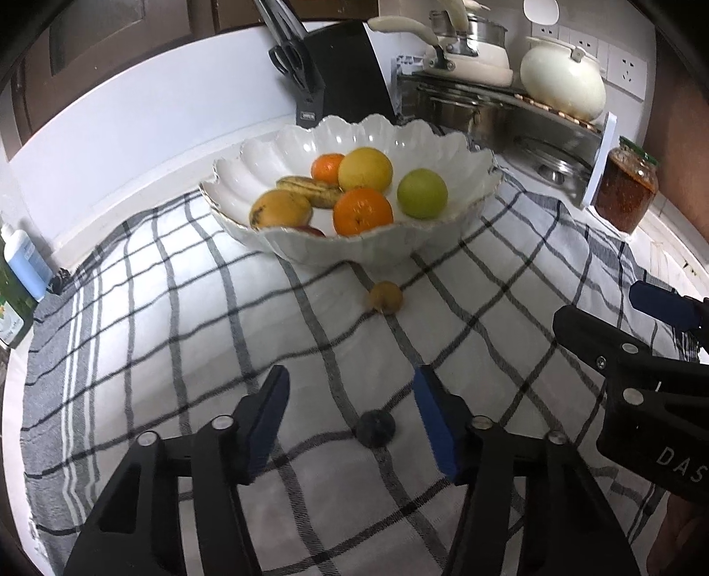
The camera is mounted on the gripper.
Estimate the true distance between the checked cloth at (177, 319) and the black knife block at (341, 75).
about 14.7 in
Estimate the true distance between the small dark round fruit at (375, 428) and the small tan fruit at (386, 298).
about 3.3 in
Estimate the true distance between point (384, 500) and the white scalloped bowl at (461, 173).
about 11.8 in
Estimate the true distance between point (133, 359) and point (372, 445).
about 7.9 in
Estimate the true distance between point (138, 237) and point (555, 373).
about 19.1 in
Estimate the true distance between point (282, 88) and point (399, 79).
about 8.6 in
